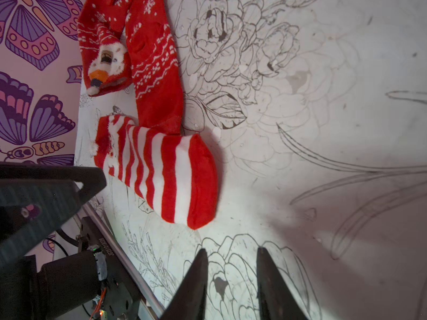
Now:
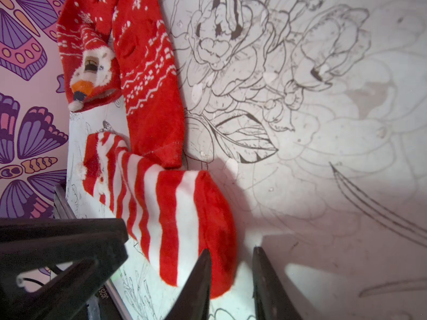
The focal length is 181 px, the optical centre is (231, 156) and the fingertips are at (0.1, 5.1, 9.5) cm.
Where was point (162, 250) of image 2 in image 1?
[164, 196]
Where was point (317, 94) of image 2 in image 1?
[270, 79]
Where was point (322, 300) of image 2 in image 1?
[270, 212]
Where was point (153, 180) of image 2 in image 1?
[159, 143]
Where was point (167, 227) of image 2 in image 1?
[168, 177]
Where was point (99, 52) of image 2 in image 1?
[113, 47]
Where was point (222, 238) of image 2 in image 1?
[208, 180]
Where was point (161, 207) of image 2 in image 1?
[164, 162]
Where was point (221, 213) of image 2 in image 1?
[207, 160]
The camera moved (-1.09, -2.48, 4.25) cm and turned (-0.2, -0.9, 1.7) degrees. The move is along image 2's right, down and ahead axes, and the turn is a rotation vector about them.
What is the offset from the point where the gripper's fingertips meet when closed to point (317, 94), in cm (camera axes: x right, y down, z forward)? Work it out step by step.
Same point in image 1: (270, 79)
Lens distortion: small
Without the rotation = (270, 79) rotated by (0.2, 0.9, -1.7) degrees = (271, 77)
Shift in x = 271 − 317 = -46 px
Pixels from centre = 271 − 231 = 40 px
Depth = (focal length × move right − pixels from centre × move ahead) / shift = (181 × (-1.09) − 40 × 4.25) / (-46) = (-197.29 − 170) / (-46) = -367.29 / (-46) = 8.0 cm
Right of the camera = (x − centre x) × depth / focal length = (317 − 231) × 8.0 / 181 = 3.8 cm
Down from the camera = (y − centre y) × depth / focal length = (94 − 156) × 8.0 / 181 = -2.7 cm
Offset = (right, down, depth) − fingertips = (3.8, -2.7, 8.0) − (0.1, 5.1, 9.5) = (3.7, -7.8, -1.5) cm
Between the fingers? no
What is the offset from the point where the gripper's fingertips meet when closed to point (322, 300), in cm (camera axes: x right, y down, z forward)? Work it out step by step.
Same point in image 1: (270, 212)
Lens distortion: small
Without the rotation = (270, 212) rotated by (0.2, 0.9, -1.7) degrees = (275, 210)
Shift in y = 210 − 300 = -90 px
Pixels from centre = 210 − 156 = 54 px
Depth = (focal length × move down − pixels from centre × move ahead) / shift = (181 × (-2.48) − 54 × 4.25) / (-90) = (-448.88 − 229.5) / (-90) = -678.38 / (-90) = 7.5 cm
Right of the camera ≈ 3.8 cm
Down from the camera ≈ 5.6 cm
Offset = (right, down, depth) − fingertips = (3.8, 5.6, 7.5) − (0.1, 5.1, 9.5) = (3.7, 0.5, -2.0) cm
Between the fingers? maybe
